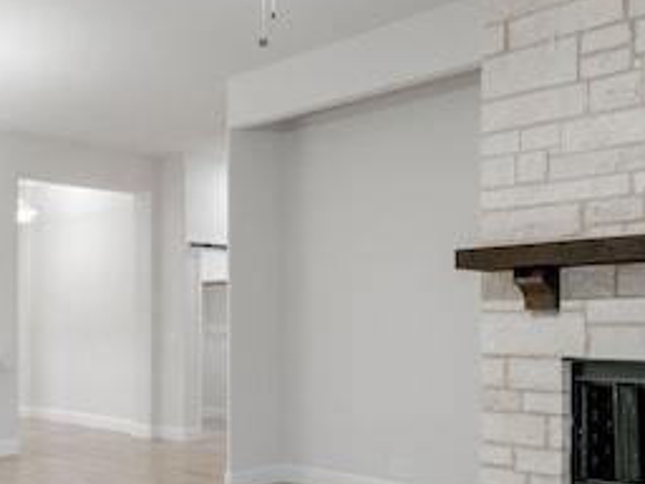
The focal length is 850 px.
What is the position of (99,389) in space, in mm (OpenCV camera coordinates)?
(-2588, 1705, 9484)

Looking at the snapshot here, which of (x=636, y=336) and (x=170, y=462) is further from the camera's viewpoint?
(x=170, y=462)

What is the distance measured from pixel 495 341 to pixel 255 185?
243 cm

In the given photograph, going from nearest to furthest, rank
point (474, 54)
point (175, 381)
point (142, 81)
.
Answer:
point (474, 54) → point (142, 81) → point (175, 381)

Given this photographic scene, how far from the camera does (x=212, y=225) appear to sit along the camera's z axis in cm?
915

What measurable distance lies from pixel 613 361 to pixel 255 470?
112 inches

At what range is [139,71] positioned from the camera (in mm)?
6025

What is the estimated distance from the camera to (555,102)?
4.51 meters

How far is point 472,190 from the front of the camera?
5445mm

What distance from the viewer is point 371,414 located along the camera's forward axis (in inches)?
231

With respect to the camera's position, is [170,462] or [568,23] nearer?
[568,23]

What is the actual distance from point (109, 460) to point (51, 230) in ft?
13.5

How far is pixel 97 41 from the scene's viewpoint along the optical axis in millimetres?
5332

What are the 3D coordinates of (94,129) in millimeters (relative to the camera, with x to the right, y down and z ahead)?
(-2101, -1021, 7706)

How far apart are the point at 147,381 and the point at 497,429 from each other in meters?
5.10

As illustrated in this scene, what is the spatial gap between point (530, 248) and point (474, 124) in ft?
4.83

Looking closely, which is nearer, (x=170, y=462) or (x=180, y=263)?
(x=170, y=462)

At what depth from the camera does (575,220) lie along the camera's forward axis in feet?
14.3

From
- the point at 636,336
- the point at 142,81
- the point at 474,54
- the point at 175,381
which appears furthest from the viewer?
the point at 175,381

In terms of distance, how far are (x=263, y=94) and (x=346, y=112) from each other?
0.59 metres

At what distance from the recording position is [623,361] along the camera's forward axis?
4.21 meters

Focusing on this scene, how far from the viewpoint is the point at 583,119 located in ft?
14.4

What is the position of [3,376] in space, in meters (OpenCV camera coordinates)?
(-2.91, 1.22, 7.35)
